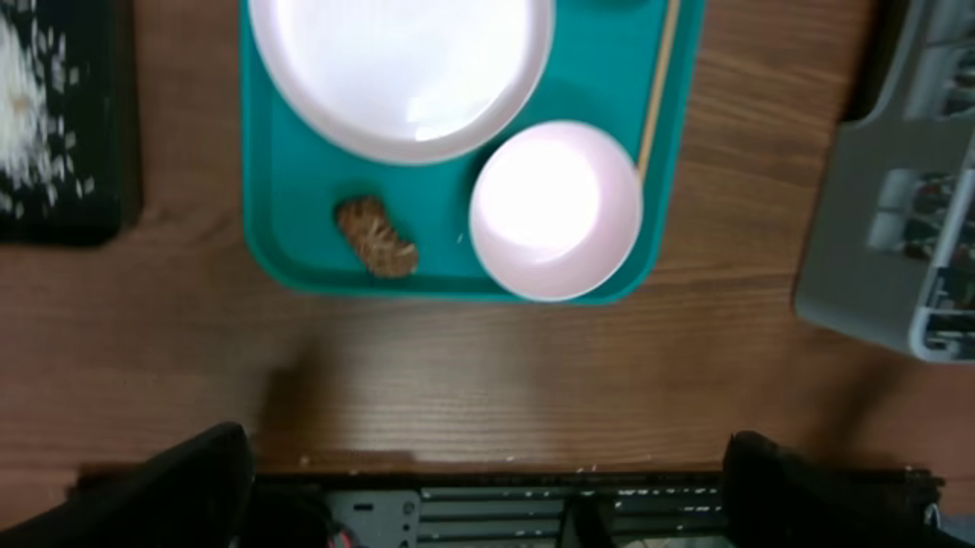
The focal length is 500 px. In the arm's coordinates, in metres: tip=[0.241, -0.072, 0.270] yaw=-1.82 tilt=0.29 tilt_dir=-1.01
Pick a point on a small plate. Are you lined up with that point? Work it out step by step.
Small plate: at (407, 76)
Where the gripper would land: (410, 228)
Offset right in the picture ~ 0.000 m
Offset up in the picture ~ 0.103 m
Picture right, in the arm's axes = (cos(yaw), sin(yaw)) = (cos(-1.82), sin(-1.82)) = (-0.247, -0.969)
Picture up, in the arm's axes = (-sin(yaw), cos(yaw)) = (0.969, -0.247)
Move = offset right * picture right + offset up * picture up = 0.000 * (-0.247, -0.969) + 0.103 * (0.969, -0.247) = (0.100, -0.025) m
New position = tip + move = (0.241, -0.072) + (0.100, -0.025) = (0.341, -0.097) m
Length of the move = sqrt(0.100**2 + (-0.025)**2) = 0.103 m
Lined up (within 0.02 m)? 0.103 >= 0.02, so no
